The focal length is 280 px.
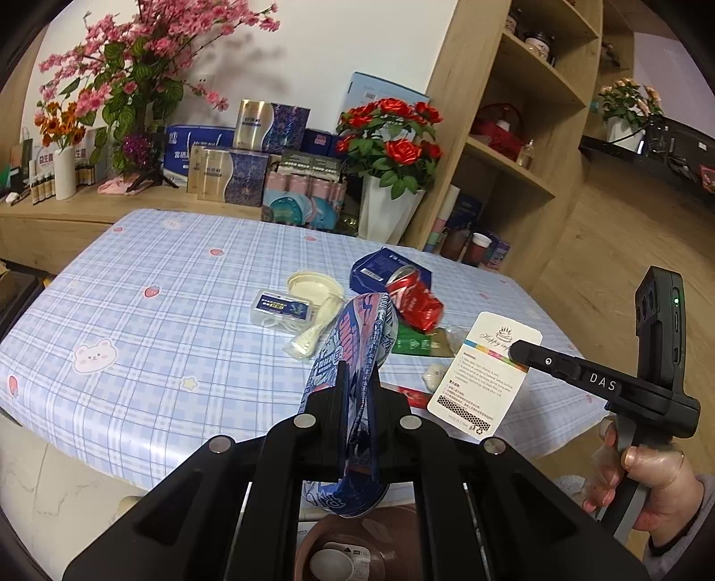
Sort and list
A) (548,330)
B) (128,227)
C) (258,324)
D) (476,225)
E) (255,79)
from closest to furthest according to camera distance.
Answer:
(258,324)
(128,227)
(548,330)
(255,79)
(476,225)

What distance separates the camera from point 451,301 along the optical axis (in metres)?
0.572

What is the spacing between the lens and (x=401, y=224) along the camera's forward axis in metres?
0.744

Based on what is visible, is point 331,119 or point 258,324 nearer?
point 258,324

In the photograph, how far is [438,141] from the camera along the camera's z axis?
0.688 metres

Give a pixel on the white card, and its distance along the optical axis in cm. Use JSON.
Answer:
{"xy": [485, 371], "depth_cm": 22.3}

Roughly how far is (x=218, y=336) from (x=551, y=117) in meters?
1.202

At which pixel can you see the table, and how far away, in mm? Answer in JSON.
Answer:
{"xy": [134, 322], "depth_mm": 271}

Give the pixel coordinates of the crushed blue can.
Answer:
(353,340)

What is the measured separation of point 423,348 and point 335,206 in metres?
0.430

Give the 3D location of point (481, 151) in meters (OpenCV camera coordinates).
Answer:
(0.350, -0.405, 0.631)

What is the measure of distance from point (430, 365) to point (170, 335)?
1.126 ft

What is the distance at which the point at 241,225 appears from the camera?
584mm

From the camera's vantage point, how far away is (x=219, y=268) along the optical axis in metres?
0.423

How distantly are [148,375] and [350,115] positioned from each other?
778 millimetres

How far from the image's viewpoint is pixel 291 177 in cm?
60.5

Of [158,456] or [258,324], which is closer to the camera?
[158,456]

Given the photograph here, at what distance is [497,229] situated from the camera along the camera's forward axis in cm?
98.5

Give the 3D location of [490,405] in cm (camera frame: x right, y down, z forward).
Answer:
(12.2, 9.7, 21.3)

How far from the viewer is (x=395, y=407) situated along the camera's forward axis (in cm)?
8.4
